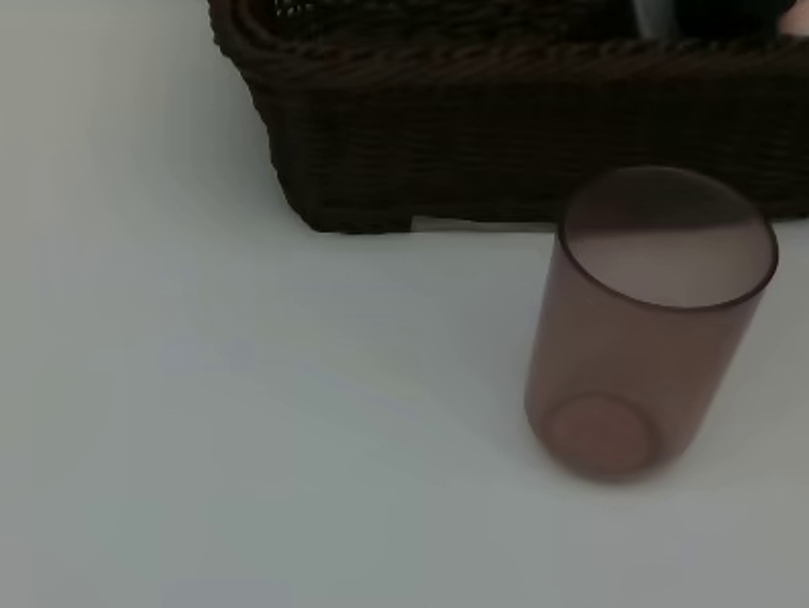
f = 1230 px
The estimate for the length of the cup seen at (646, 321) is 4 in.
